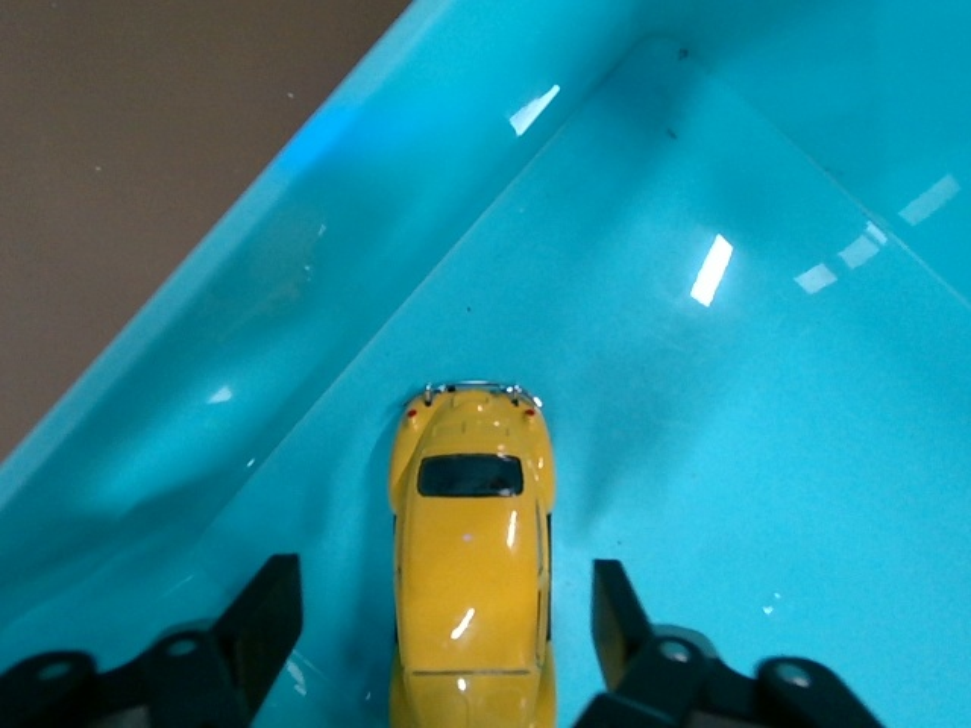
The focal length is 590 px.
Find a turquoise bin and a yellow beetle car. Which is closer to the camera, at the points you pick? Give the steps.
Turquoise bin: at (675, 216), depth ≈ 18.1 cm
Yellow beetle car: at (474, 481), depth ≈ 14.9 cm
Depths: 14.9 < 18.1
Closer to the camera: yellow beetle car
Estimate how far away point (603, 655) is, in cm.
13.8
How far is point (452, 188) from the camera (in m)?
0.140
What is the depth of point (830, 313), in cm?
18.1
